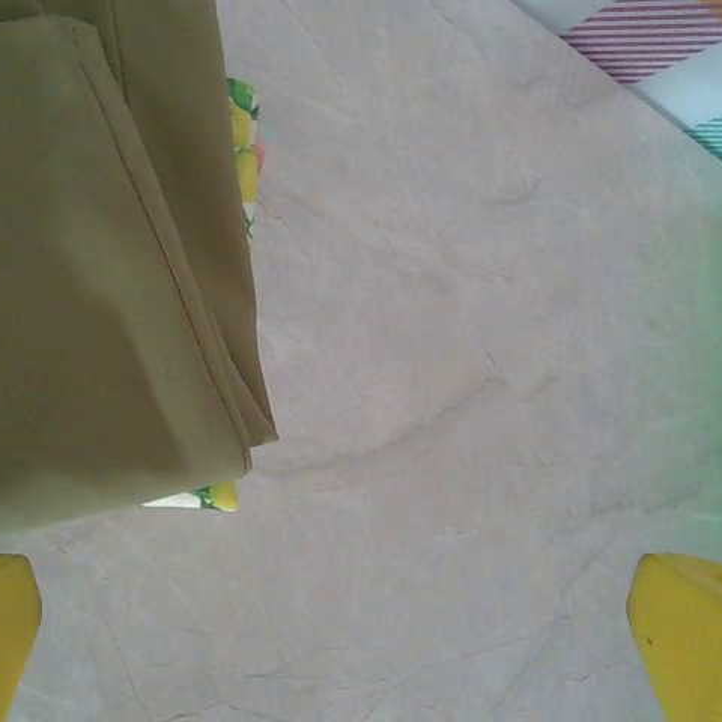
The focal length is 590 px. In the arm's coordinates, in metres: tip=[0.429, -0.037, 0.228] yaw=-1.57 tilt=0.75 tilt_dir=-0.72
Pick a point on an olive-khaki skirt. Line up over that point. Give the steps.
Olive-khaki skirt: pixel (21, 271)
Where the gripper would land: (133, 494)
Offset right in the image ≈ -0.037 m
Offset up in the image ≈ 0.074 m
Image right, in the arm's axes = (cos(yaw), sin(yaw)) = (cos(-1.57), sin(-1.57)) = (0.001, -1.000)
Image up, in the arm's axes = (-sin(yaw), cos(yaw)) = (1.000, 0.001)
Move = offset right · image right + offset up · image up = -0.037 · (0.001, -1.000) + 0.074 · (1.000, 0.001) = (0.074, 0.037) m
Goal = tip + move = (0.429, -0.037) + (0.074, 0.037) = (0.503, 0.000) m
Length of the move = √(0.074² + 0.037²) = 0.083 m
Lined up before moving (within 0.02 m)? 0.083 ≥ 0.02, so no
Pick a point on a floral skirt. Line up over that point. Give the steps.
Floral skirt: pixel (244, 145)
Where the gripper would land: (133, 494)
Offset right in the image ≈ 0.050 m
Offset up in the image ≈ 0.146 m
Image right, in the arm's axes = (cos(yaw), sin(yaw)) = (cos(-1.57), sin(-1.57)) = (0.001, -1.000)
Image up, in the arm's axes = (-sin(yaw), cos(yaw)) = (1.000, 0.001)
Move = offset right · image right + offset up · image up = 0.050 · (0.001, -1.000) + 0.146 · (1.000, 0.001) = (0.146, -0.050) m
Goal = tip + move = (0.429, -0.037) + (0.146, -0.050) = (0.575, -0.087) m
Length of the move = √(0.146² + (-0.050)²) = 0.154 m
Lined up before moving (within 0.02 m)? 0.154 ≥ 0.02, so no
